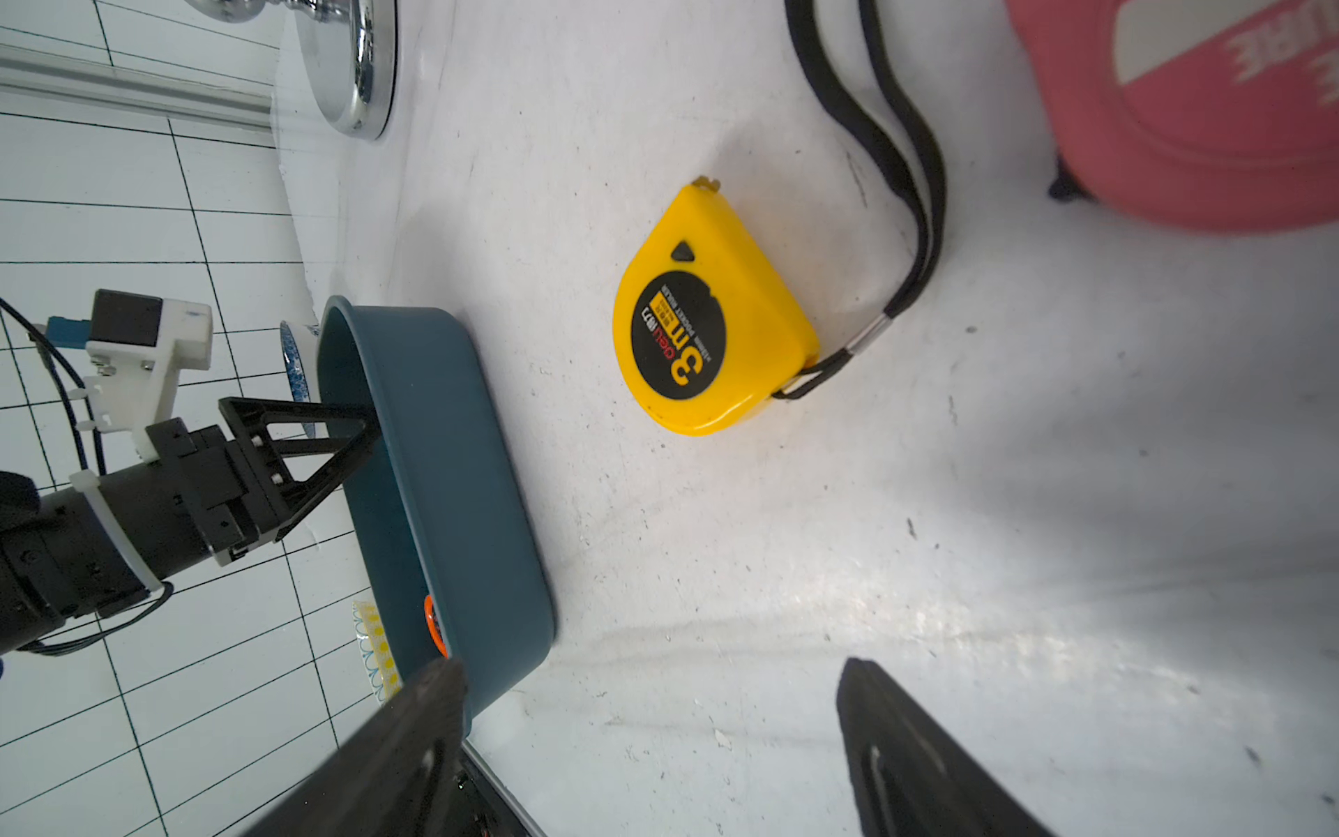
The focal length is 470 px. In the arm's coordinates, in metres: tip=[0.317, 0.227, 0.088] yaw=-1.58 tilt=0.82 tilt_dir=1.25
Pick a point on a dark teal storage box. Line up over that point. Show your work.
Dark teal storage box: at (434, 495)
Where the gripper would land: (824, 554)
Offset right in the picture ≈ -0.188 m
Offset up in the picture ≈ -0.023 m (measured parallel to the ground, though from here the point appears above the landing spot)
Picture right, in the arm's axes = (cos(yaw), sin(yaw)) = (cos(-1.58), sin(-1.58)) = (-0.009, -1.000)
Picture up, in the arm's axes = (-sin(yaw), cos(yaw)) = (1.000, -0.009)
Move = offset right × picture right + offset up × picture up = -0.188 × (-0.009, -1.000) + (-0.023) × (1.000, -0.009) = (-0.021, 0.188) m
Goal = tip + move = (0.317, 0.227) + (-0.021, 0.188) = (0.296, 0.415) m
Distance to move = √((-0.021)² + 0.188²) = 0.189 m
Lined up to begin with (within 0.02 m)? 0.189 ≥ 0.02, so no
